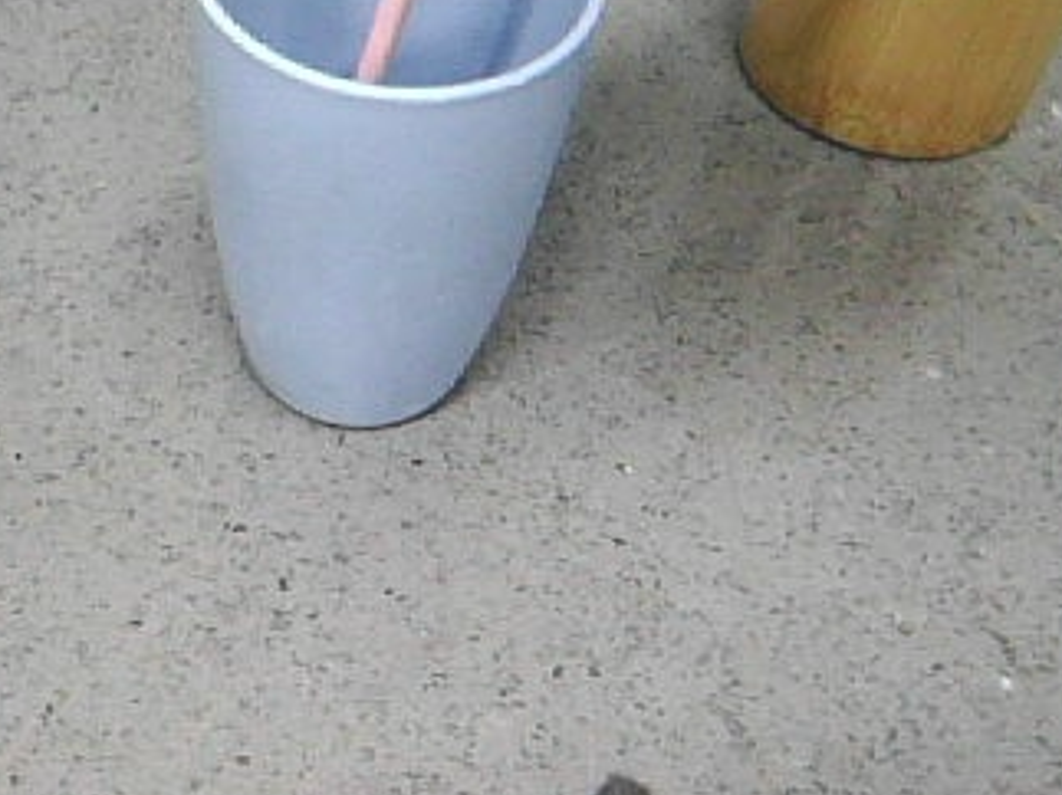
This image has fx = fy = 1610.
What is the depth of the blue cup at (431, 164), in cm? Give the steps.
Actual size ~ 6.8 cm
Endpoints: (208, 164), (554, 164)
Apparent size = 554 - 208 = 346 px
Distance = focal length * actual size / apparent size = 1610 * 6.8 / 346 = 31.6 cm
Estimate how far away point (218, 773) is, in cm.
32.5
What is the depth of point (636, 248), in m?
0.417
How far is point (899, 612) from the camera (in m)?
0.357
